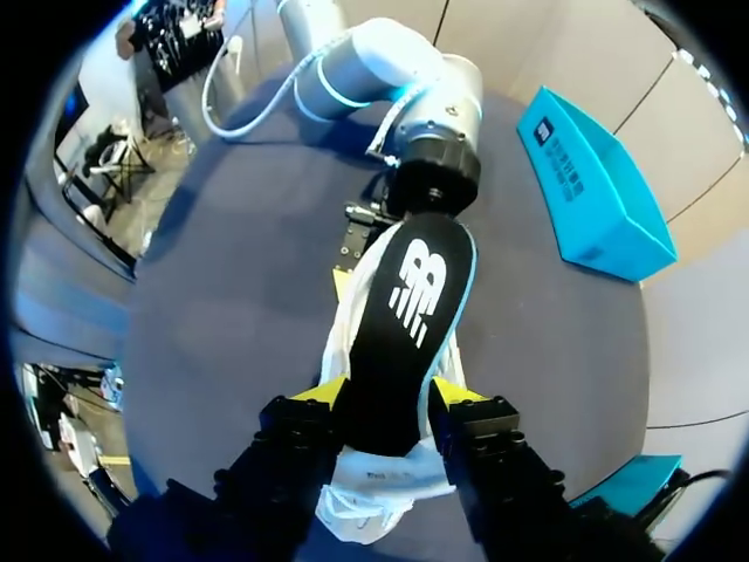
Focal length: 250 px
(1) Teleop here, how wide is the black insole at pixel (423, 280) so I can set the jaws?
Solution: Roughly 0.056 meters.
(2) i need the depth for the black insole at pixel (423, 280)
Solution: Roughly 0.150 meters.
